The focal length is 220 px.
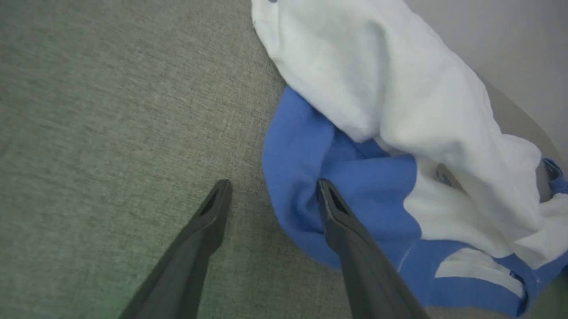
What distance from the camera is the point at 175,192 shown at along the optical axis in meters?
0.10

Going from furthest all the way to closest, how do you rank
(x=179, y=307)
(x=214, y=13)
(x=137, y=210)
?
(x=214, y=13) > (x=137, y=210) > (x=179, y=307)

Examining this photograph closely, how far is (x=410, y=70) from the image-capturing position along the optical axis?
89 mm

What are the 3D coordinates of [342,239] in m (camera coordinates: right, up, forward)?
(0.021, -0.029, 0.073)

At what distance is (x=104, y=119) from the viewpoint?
94mm

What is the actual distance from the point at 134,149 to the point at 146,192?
0.066ft

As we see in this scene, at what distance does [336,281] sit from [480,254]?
0.393 feet

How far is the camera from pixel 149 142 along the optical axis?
0.10 m

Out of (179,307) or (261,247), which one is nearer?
(179,307)

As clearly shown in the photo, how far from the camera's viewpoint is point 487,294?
0.475ft

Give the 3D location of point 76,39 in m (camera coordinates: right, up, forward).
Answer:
(-0.098, 0.055, 0.100)

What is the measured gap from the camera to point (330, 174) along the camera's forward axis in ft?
0.36

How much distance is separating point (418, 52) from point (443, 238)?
0.11 metres

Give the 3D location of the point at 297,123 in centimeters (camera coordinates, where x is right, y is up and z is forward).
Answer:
(0.8, 1.6, 11.4)

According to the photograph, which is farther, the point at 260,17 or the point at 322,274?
the point at 260,17

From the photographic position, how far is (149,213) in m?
0.09

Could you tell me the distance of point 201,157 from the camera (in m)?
0.10

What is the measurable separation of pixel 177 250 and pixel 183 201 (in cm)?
3.2

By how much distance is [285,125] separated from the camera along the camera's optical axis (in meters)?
0.11

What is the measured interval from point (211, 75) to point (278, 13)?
2.28 inches

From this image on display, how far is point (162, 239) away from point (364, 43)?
122mm

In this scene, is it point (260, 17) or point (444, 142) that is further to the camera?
point (260, 17)

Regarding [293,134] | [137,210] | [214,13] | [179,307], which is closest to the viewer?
[179,307]
